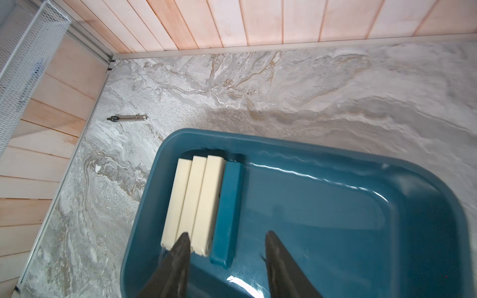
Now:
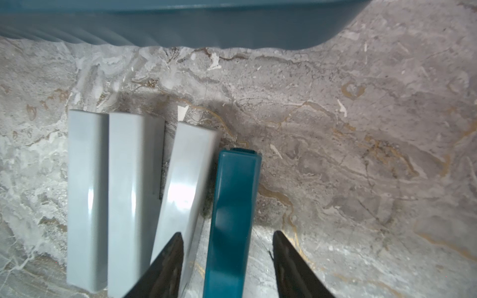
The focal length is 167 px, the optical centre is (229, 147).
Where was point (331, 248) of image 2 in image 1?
out of view
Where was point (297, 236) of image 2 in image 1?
out of view
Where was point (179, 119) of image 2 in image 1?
out of view
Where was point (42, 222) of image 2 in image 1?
out of view
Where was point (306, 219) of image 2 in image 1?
out of view
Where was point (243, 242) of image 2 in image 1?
moved
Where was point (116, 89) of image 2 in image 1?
out of view
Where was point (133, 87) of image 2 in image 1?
out of view
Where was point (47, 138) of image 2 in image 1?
out of view
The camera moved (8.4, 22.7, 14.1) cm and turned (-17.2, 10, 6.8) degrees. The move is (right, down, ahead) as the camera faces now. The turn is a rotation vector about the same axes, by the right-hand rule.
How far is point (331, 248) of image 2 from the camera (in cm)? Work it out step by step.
Same point in image 1: out of view, so can't triangulate
Depth ≈ 12.8 cm
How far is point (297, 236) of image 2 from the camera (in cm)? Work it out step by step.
Same point in image 1: out of view, so can't triangulate
Depth ≈ 13.2 cm
